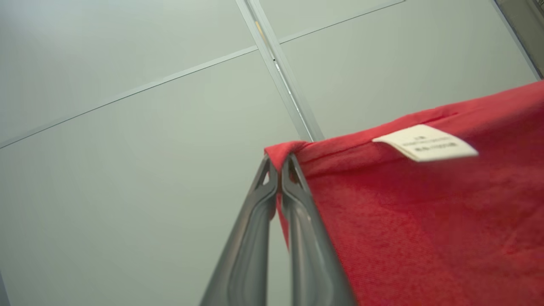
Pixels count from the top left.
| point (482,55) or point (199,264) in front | point (199,264) |
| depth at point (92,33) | 538 mm |
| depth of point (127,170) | 502 mm |
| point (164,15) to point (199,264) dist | 666 mm |
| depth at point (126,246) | 493 mm |
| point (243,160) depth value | 527 mm |
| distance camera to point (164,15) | 560 mm |
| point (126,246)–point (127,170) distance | 186 mm |
